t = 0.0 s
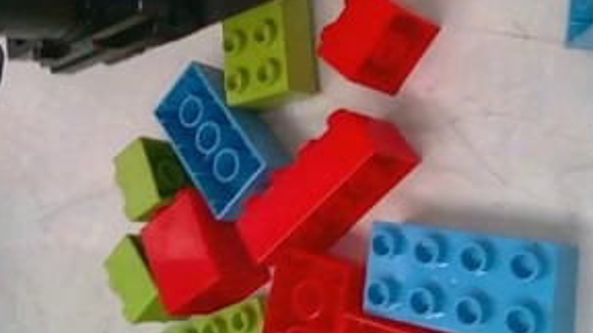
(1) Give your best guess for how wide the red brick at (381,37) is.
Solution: 3.5 centimetres
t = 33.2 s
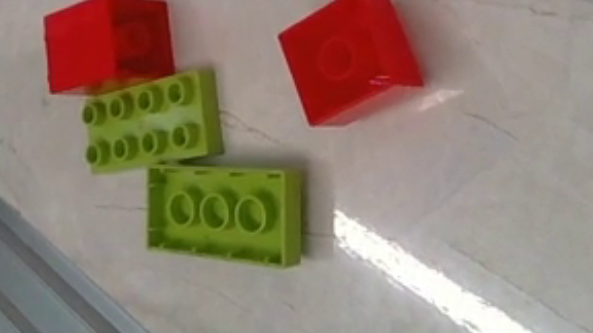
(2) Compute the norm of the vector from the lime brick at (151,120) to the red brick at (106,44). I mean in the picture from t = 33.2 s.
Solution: 3.5 centimetres
